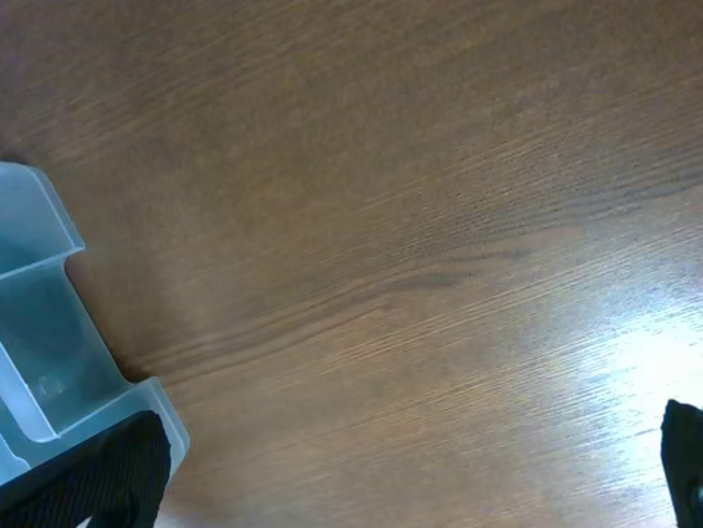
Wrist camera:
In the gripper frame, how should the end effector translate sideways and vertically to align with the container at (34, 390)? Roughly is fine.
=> 20 cm to the left, 10 cm down
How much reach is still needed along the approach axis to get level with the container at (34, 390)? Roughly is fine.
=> 13 cm
